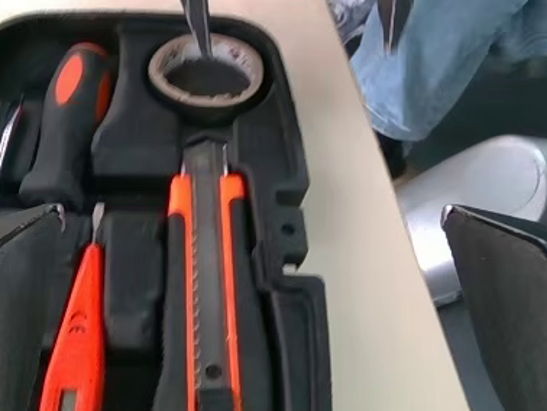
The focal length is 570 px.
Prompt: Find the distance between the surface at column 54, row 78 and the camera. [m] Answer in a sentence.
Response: The surface at column 54, row 78 sits about 0.239 m away.

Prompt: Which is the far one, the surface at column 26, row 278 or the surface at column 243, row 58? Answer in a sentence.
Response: The more distant is the surface at column 243, row 58.

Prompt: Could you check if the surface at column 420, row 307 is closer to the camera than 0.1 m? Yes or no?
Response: No.

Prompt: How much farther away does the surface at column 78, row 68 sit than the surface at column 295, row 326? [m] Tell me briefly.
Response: Something like 0.056 m.

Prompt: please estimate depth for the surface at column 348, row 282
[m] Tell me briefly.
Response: Looks like 0.225 m.

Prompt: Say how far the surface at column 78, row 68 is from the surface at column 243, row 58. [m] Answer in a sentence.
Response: The distance is about 0.074 m.

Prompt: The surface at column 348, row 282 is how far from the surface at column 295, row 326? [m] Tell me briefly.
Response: Approximately 0.046 m.

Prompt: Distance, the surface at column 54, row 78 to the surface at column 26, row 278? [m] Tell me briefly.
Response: Close to 0.181 m.

